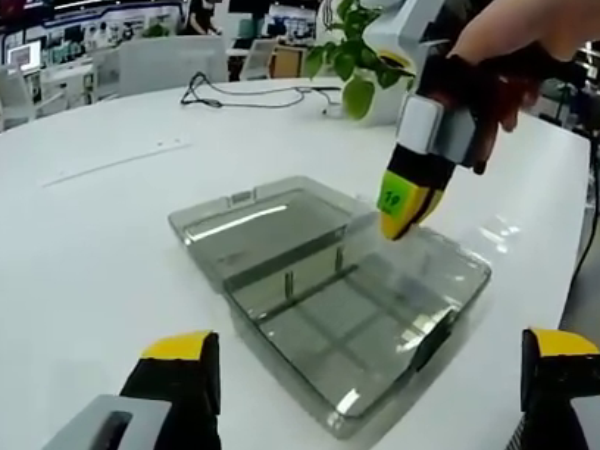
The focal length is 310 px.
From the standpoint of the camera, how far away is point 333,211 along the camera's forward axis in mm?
307

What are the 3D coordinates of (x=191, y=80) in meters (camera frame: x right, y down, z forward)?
(-0.297, -0.359, 0.709)

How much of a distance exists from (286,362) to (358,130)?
0.571 meters

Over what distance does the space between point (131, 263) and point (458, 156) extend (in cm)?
28.4

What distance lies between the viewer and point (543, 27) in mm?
107

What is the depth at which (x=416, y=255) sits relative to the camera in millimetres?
254

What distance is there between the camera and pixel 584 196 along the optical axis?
1.444 feet

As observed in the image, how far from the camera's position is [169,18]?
445.1 cm

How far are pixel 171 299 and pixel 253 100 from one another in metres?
0.703

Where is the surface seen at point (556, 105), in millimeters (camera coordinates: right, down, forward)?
(4020, -1902, 3419)

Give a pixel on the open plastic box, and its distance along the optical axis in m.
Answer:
(275,297), 0.228 m

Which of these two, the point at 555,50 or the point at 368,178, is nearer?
the point at 555,50

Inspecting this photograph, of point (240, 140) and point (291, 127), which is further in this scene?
point (291, 127)

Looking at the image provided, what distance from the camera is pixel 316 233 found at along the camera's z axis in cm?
27.4

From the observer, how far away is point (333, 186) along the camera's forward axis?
407 mm

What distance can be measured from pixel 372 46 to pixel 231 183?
258mm

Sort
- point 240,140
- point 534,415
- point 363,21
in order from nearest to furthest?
1. point 534,415
2. point 240,140
3. point 363,21

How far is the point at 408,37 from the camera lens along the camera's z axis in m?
0.159
